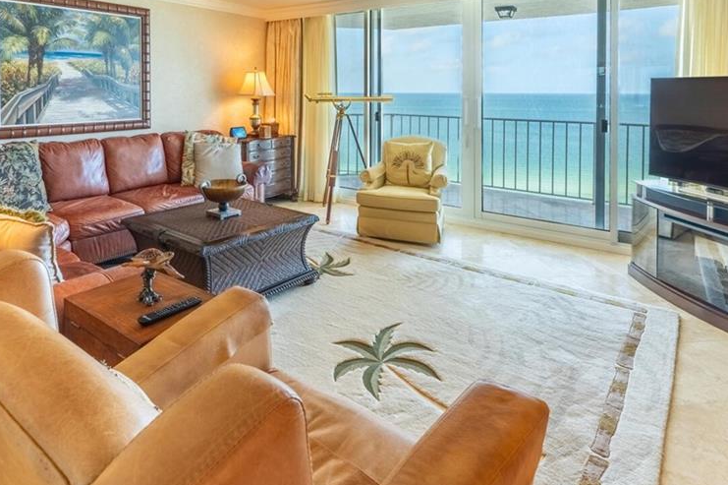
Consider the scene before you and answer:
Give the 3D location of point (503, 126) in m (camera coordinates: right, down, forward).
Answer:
(1.42, -1.20, 5.61)

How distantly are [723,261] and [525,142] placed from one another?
283 cm

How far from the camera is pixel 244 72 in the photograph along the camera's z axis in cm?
604

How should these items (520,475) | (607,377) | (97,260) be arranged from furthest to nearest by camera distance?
(97,260) > (607,377) > (520,475)

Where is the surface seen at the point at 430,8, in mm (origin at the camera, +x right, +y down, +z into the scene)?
(673, -2384, 5415)

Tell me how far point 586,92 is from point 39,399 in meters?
4.90

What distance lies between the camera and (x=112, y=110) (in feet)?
15.5

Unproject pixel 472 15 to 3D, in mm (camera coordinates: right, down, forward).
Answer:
(1022, -2168, 5106)

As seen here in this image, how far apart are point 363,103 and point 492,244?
2.38m

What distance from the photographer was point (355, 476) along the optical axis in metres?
1.20

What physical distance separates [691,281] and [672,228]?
0.34m

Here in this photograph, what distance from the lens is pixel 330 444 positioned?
4.21 ft

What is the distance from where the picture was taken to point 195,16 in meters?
5.36

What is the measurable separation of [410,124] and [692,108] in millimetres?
3280

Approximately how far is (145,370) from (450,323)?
205cm

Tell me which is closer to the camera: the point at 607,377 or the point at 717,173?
the point at 607,377

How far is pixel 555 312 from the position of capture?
3.27 metres

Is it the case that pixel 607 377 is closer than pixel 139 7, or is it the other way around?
pixel 607 377

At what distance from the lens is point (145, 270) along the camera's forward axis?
183 cm

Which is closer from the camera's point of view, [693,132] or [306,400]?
[306,400]

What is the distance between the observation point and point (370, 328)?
2998 millimetres

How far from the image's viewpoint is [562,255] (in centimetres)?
448

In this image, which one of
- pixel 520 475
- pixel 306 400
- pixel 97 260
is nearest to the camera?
pixel 520 475
